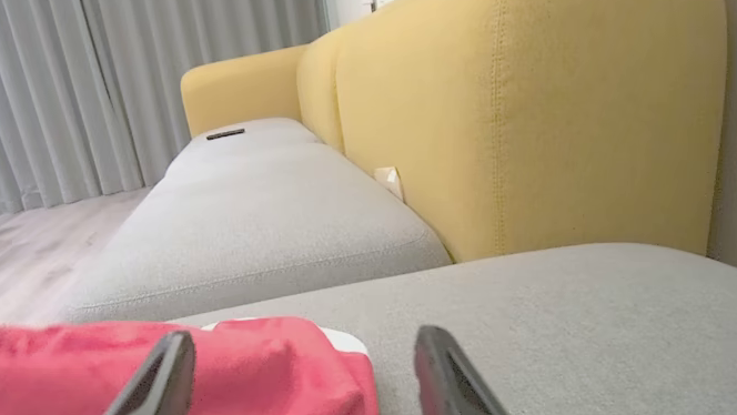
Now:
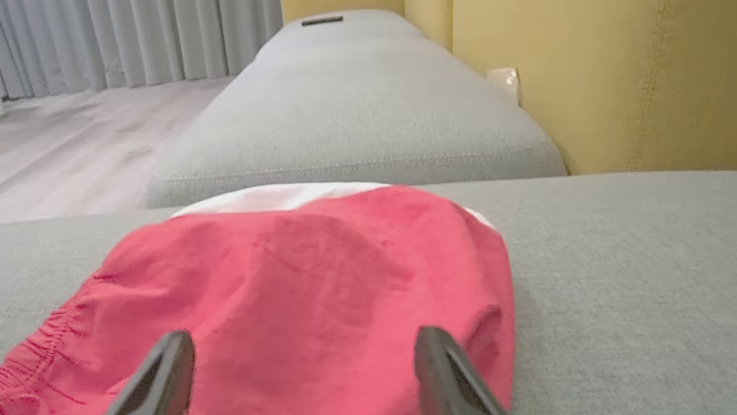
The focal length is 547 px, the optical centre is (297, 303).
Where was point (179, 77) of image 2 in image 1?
[96, 193]
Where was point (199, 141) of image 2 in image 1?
[110, 266]
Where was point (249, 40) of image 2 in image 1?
[161, 153]
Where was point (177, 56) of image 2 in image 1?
[92, 173]
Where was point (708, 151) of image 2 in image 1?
[559, 228]
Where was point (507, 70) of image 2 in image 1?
[389, 169]
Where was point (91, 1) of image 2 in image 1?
[2, 131]
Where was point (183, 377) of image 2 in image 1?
on the gripper
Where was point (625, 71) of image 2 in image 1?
[477, 169]
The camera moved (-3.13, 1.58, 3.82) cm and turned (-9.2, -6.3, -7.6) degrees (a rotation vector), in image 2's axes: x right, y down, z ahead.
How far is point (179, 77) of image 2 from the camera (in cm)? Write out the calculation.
Match in image 1: (96, 193)
Lens distortion: small
Corrected for the turn = (96, 193) rotated by (9.2, 6.3, 7.6) degrees = (176, 81)
Parallax in y = 81 - 77 = 4 px, too small to triangulate
Depth by eye ≈ 381.2 cm
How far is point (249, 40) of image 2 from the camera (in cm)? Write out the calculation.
Match in image 1: (161, 153)
Lens distortion: small
Corrected for the turn = (161, 153) rotated by (9.2, 6.3, 7.6) degrees = (245, 44)
Parallax in x = 245 - 249 = -4 px, too small to triangulate
Depth by eye ≈ 366.5 cm
